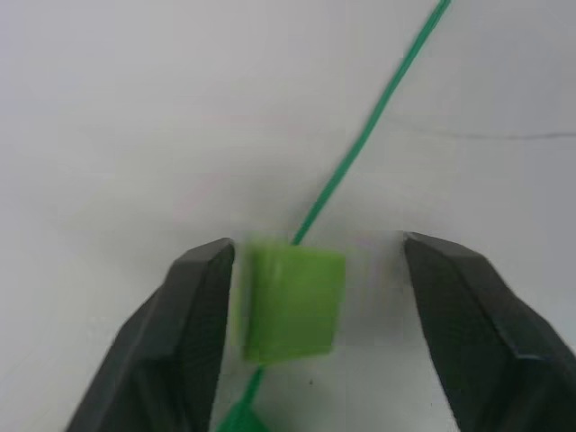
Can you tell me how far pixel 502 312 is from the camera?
0.062 metres

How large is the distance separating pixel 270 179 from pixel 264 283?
38mm

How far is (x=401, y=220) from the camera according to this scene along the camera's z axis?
4.10 inches

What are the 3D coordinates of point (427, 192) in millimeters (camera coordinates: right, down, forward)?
(41, -7, 104)

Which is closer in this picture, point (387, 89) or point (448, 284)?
point (448, 284)

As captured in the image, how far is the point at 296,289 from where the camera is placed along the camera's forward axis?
0.287ft

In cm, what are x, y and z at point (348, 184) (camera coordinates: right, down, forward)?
(1.9, -1.0, 10.8)

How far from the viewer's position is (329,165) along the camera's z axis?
110mm

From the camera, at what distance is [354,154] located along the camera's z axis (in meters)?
0.108

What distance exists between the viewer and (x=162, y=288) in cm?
6.8

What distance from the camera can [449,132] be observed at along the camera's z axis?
10.4cm

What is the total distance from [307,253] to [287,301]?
13 millimetres

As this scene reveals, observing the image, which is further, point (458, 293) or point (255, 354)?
point (255, 354)

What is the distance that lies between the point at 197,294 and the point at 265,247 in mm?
28

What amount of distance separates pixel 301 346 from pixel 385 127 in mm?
68

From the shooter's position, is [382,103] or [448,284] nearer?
[448,284]

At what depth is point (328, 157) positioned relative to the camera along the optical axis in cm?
11.0

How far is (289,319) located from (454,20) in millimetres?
100

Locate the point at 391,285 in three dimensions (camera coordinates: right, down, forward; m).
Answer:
(0.030, 0.020, 0.102)

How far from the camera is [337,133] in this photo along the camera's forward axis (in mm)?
110

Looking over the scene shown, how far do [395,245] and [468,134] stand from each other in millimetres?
39
